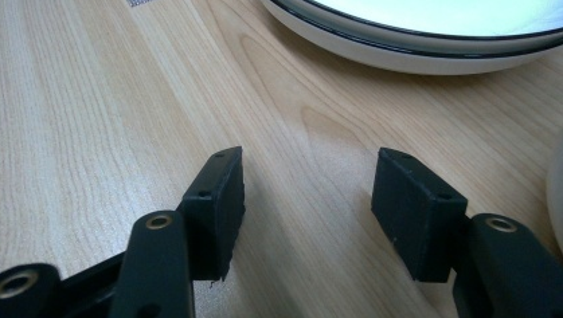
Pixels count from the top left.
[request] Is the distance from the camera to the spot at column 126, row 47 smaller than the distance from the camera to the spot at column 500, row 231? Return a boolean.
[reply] False
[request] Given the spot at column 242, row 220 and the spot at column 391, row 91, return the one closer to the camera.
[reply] The spot at column 242, row 220.
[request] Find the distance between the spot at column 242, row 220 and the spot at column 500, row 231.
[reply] 7.4 cm.
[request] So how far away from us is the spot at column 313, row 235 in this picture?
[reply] 10.3 cm.
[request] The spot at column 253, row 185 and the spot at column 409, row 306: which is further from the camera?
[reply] The spot at column 253, row 185.
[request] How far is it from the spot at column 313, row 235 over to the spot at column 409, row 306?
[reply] 3.7 cm.
